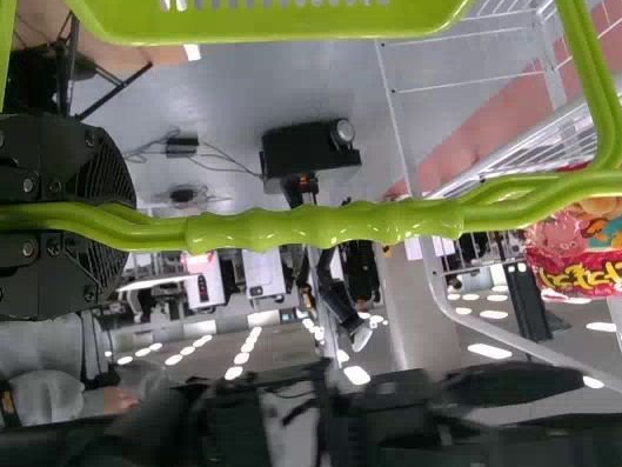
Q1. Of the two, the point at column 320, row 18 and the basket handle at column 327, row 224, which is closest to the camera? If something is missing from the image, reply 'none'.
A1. The basket handle at column 327, row 224

